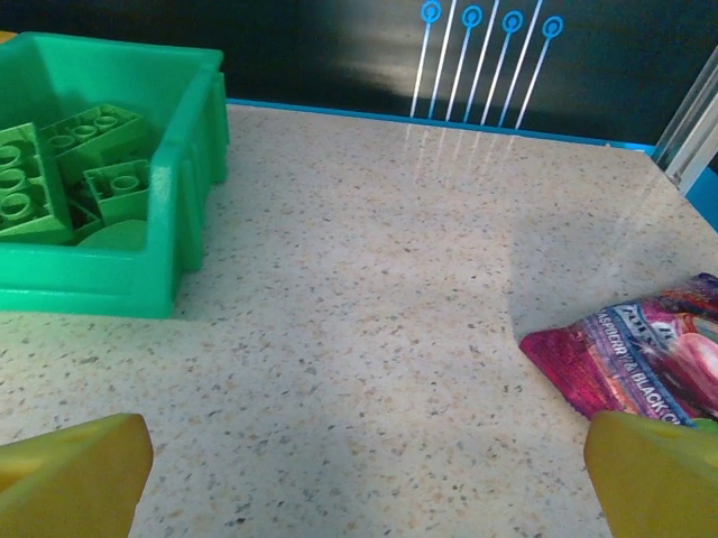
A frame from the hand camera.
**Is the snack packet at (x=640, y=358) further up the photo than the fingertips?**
yes

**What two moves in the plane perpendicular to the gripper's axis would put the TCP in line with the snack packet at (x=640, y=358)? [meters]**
right by 0.122 m / down by 0.047 m

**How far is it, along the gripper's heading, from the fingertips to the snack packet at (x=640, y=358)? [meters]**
0.089 m

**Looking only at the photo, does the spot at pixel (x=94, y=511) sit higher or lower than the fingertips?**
lower

